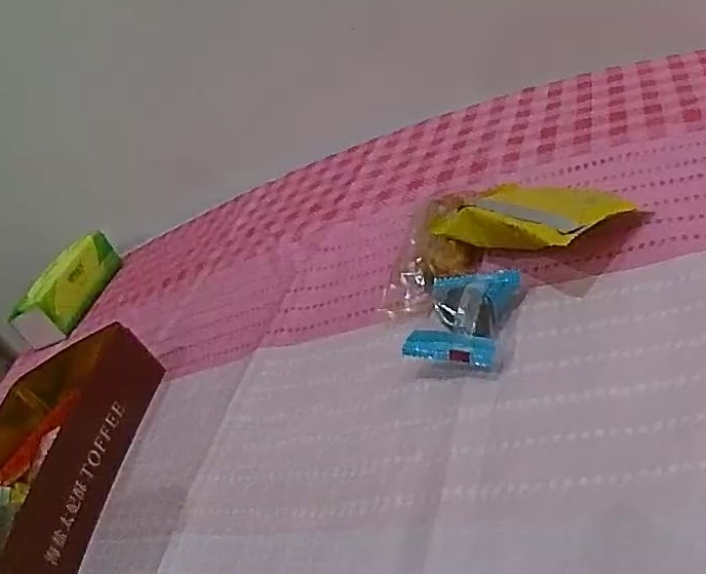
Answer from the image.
(1) How far off is the surface at (16,534) from whoever took this picture? No need to be exact.
Solution: ~31 cm
(2) Are the camera and the surface at (379,488) separated by more than 10 cm?
Solution: Yes
(3) Let me know the depth of the surface at (113,446). No need to be exact.
Solution: ~40 cm
(4) what depth is the surface at (104,412) at
No need to be exact.
Solution: ~40 cm
(5) Is the surface at (314,451) at less than 50 cm from the camera?
Solution: Yes
(6) Distance of the surface at (16,534) relative to the surface at (277,141)? No need to be exact.
Solution: ~46 cm
(7) Estimate depth: the surface at (427,140). No need to be exact.
Solution: ~55 cm
(8) Camera-to-surface at (277,141) range? No need to be exact.
Solution: ~66 cm
